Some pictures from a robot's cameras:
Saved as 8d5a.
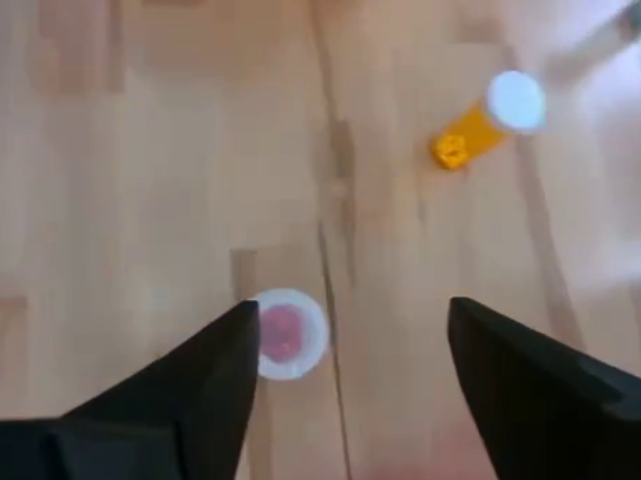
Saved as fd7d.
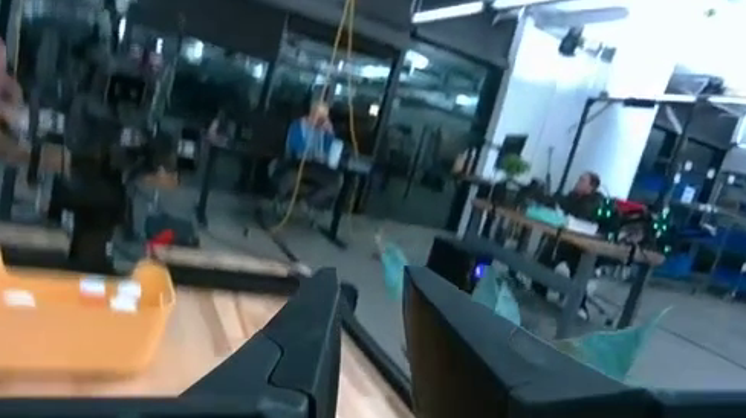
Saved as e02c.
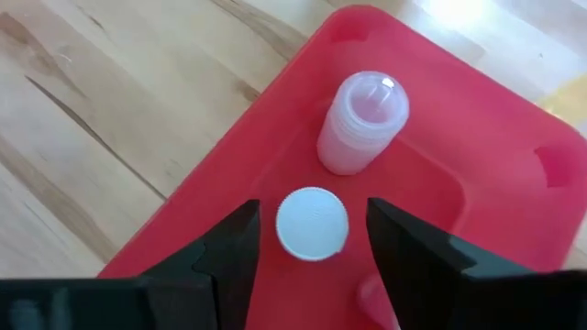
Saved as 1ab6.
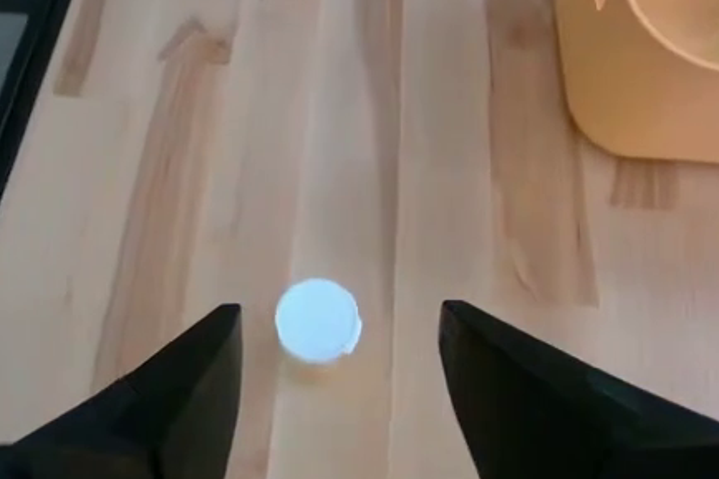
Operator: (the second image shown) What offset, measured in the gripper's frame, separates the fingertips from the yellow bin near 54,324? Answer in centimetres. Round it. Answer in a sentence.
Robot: It needs 26 cm to the left, 20 cm down and 28 cm forward.
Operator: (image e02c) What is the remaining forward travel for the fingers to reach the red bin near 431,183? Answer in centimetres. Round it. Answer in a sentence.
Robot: The red bin near 431,183 is 6 cm ahead.
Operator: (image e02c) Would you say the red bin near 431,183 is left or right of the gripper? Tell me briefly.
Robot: Should be right.
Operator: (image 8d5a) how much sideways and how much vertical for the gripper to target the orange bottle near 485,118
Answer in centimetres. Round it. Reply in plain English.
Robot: Needs 6 cm to the right and 4 cm up to point at the orange bottle near 485,118.
